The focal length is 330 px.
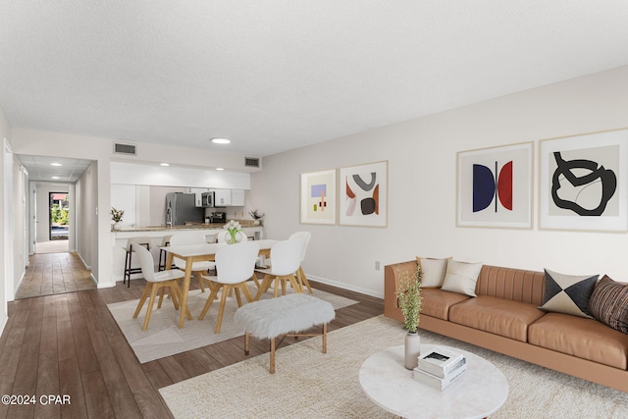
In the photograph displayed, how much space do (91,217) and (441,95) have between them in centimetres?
620

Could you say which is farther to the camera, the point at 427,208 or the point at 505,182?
the point at 427,208

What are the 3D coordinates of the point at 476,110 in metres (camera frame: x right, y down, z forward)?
(1.80, -1.10, 3.61)

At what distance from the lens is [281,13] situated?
6.31ft

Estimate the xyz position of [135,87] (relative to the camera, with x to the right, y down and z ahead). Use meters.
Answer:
(-1.69, -1.16, 3.10)

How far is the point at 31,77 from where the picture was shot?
2.83 metres

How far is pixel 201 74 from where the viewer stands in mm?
2799

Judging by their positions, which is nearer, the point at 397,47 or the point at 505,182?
the point at 397,47

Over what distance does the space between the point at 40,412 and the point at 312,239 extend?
13.8 ft

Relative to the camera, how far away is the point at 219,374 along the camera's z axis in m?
2.53

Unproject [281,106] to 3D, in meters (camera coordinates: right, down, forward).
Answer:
(-0.37, -1.17, 3.71)

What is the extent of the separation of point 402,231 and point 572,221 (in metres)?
1.82

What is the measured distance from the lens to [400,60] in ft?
8.38

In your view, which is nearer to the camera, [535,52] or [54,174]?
[535,52]

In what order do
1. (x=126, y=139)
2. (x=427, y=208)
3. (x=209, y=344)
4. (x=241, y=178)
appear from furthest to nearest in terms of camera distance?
1. (x=241, y=178)
2. (x=126, y=139)
3. (x=427, y=208)
4. (x=209, y=344)

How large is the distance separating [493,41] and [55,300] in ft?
19.4

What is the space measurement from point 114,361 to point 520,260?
12.7 feet

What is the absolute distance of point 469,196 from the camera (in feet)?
12.0

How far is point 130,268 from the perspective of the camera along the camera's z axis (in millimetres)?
5809

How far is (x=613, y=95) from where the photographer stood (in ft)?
9.02

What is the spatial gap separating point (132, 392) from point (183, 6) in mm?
2522

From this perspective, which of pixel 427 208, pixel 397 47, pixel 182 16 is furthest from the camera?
pixel 427 208

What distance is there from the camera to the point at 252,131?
4875 mm
